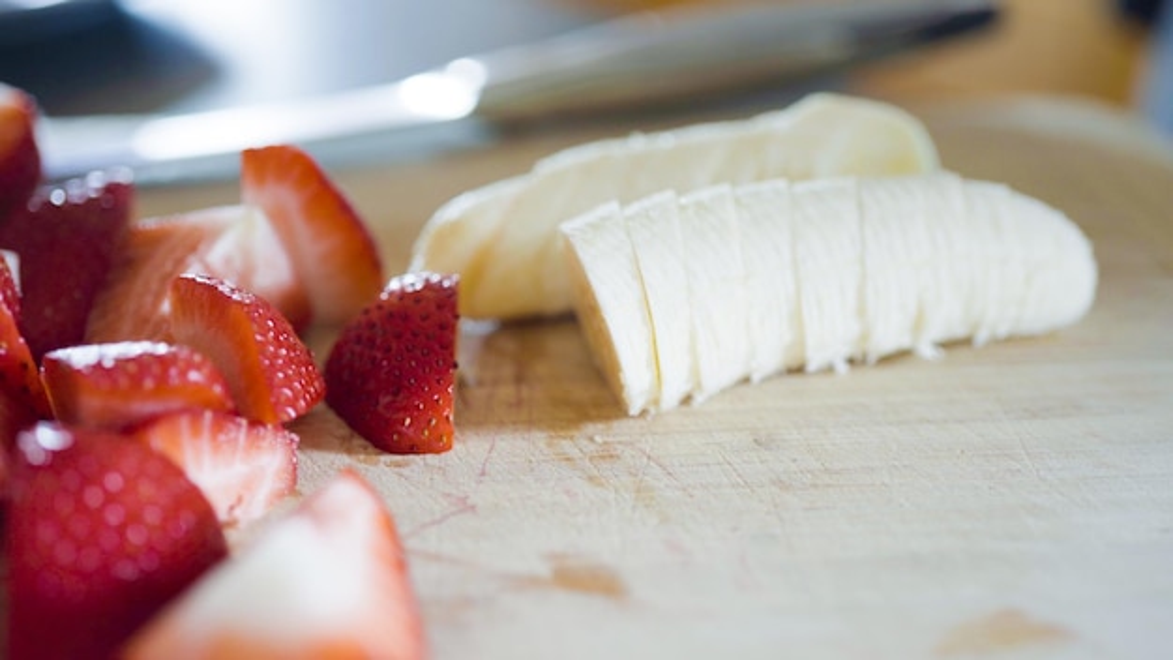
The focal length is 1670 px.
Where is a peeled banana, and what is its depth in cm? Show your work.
Position in the image: (812, 276)
Opposite edges: (576, 299), (1089, 250)
Apparent size = √((1089 − 576)² + (299 − 250)²) = 515 px
Real size ≈ 8.5 cm
Distance = focal length × real size / apparent size = 1670 × 8.5 / 515 = 27.6 cm
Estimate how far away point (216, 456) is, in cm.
23.3
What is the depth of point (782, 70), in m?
0.366
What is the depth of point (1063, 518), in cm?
24.2
